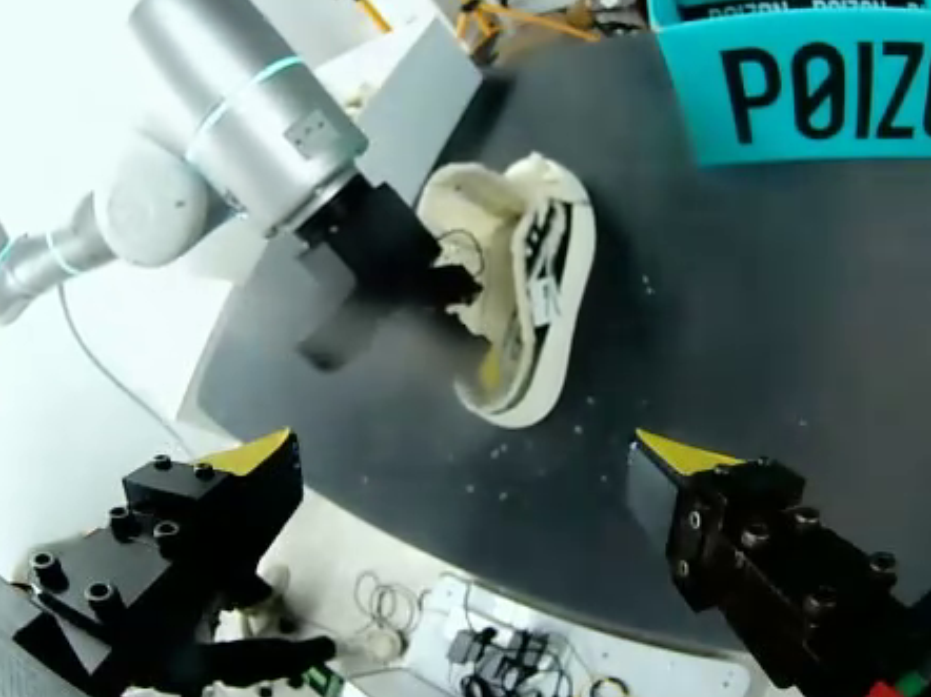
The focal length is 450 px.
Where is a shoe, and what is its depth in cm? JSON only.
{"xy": [529, 293], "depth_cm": 34.1}
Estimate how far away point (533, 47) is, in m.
2.032
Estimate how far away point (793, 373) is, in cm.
24.7
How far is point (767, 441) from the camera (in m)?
0.237
